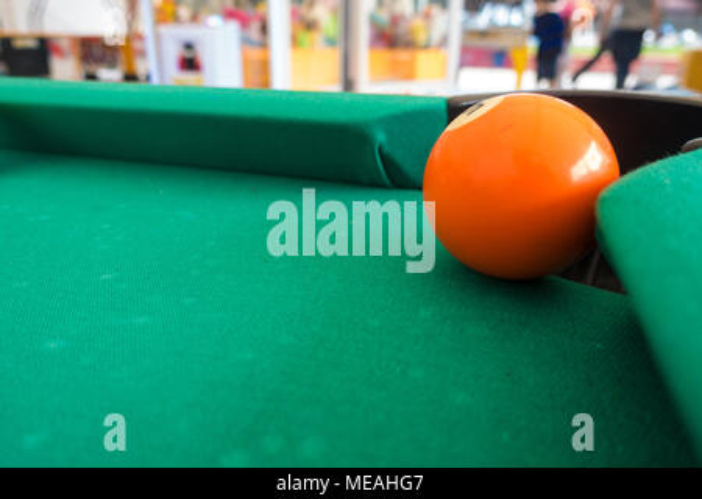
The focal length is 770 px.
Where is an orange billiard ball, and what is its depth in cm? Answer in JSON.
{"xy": [518, 184], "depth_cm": 22.1}
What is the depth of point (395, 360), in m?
0.200
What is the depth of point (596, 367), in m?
0.199
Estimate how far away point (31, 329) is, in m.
0.214
